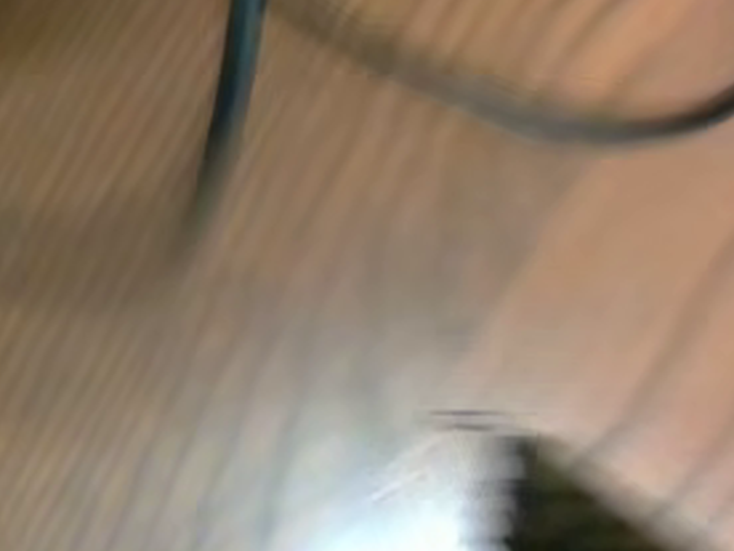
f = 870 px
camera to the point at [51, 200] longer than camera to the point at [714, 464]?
Nope.
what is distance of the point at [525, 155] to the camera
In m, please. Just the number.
0.25
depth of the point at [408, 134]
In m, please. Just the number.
0.24
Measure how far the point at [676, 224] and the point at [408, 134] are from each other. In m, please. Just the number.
0.08
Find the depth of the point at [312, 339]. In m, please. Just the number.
0.24
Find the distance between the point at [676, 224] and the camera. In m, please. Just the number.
0.27
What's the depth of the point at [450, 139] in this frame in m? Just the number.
0.25
